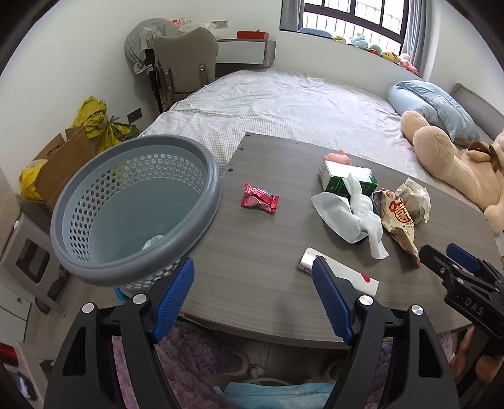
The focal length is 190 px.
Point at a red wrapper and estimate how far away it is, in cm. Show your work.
Location: (254, 198)
Opposite edges: (244, 194), (278, 202)
Apparent span = sqrt((278 - 244)**2 + (202 - 194)**2) = 35 px
Physical span ~ 4.1 cm
Distance = focal length * physical span / apparent span = 190 * 4.1 / 35 = 22.3 cm
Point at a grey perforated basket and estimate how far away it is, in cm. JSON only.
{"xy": [149, 186], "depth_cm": 35.2}
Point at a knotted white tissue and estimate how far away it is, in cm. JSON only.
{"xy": [333, 208], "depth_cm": 21.2}
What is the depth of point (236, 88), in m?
0.806
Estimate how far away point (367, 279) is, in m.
0.160
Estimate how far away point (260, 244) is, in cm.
20.1
